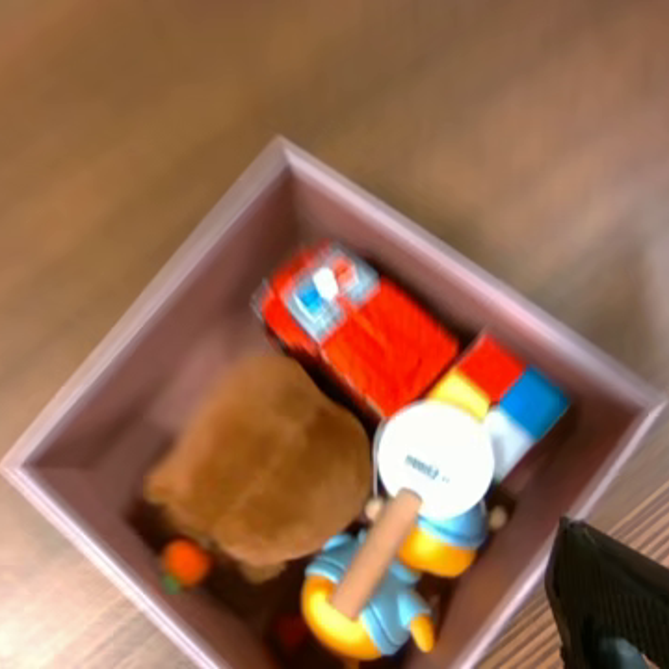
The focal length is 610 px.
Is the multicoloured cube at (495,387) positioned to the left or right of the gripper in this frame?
Relative to the end effector, the multicoloured cube at (495,387) falls on the right.
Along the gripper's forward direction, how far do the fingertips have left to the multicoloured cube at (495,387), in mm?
The multicoloured cube at (495,387) lies ahead of the gripper tips, along the gripper axis, by 170 millimeters.
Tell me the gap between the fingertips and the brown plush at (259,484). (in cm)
Measured from the fingertips, the brown plush at (259,484) is 17.2 centimeters away.
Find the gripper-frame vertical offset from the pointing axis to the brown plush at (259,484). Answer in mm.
The TCP, moving up or down in the end effector's frame to center on the brown plush at (259,484), needs to go 103 millimeters down.
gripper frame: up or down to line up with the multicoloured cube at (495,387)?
For pointing at the multicoloured cube at (495,387), the required vertical shift in the tool frame is down.
